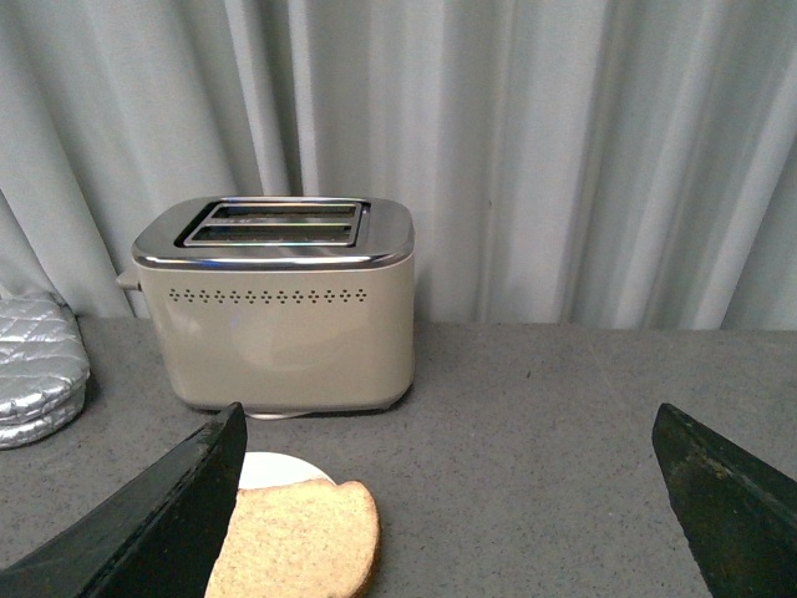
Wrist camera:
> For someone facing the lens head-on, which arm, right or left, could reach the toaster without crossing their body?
Right
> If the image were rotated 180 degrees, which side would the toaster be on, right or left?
Right
